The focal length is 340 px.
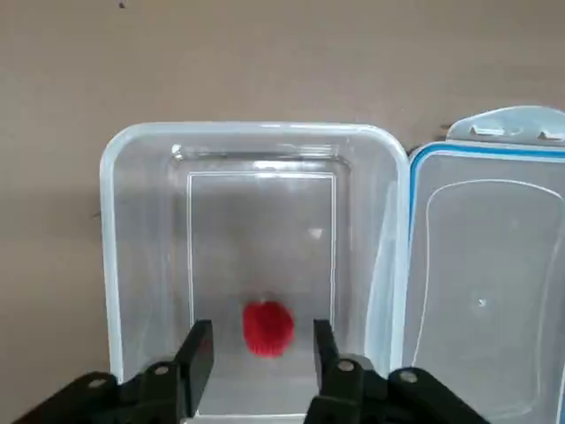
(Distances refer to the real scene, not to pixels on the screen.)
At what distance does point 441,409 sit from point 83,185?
8.12 inches

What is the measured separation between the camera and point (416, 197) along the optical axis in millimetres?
206

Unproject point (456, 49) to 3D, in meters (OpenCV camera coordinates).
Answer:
(0.102, -0.096, 0.199)

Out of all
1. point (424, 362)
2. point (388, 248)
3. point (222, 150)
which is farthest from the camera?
point (424, 362)

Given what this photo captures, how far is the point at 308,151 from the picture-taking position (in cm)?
20.2

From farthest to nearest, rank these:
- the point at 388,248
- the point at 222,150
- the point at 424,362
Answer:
1. the point at 424,362
2. the point at 222,150
3. the point at 388,248

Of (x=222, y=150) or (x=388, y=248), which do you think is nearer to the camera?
(x=388, y=248)

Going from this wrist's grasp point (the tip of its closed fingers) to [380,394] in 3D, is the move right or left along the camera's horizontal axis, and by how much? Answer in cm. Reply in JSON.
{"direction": "right", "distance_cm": 3.7}

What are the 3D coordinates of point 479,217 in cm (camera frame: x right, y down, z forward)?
(12.2, 0.3, 21.1)

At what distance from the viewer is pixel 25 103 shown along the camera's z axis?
0.19 meters

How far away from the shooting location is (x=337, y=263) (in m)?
0.21

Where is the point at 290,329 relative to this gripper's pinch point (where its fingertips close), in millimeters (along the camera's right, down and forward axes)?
(12, 17, 55)

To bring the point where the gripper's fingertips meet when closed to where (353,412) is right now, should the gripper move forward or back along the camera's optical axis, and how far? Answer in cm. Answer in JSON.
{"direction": "back", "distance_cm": 7.7}

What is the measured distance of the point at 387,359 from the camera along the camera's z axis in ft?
0.57

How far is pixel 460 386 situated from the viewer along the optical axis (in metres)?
0.23

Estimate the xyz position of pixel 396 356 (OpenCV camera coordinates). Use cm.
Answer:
(5.6, 7.1, 16.9)

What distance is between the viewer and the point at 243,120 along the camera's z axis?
0.655ft

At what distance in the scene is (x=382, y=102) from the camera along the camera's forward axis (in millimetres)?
201

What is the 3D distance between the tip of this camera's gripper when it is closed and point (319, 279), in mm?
66

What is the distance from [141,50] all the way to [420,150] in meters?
0.17

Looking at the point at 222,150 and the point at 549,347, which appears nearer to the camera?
the point at 222,150

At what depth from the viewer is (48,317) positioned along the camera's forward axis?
0.684 feet

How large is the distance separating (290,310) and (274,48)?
0.16m

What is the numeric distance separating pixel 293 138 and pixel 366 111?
2.55 inches

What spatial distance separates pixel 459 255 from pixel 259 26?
0.601 ft

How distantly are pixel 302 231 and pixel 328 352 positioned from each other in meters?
0.10

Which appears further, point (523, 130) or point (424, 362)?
point (424, 362)
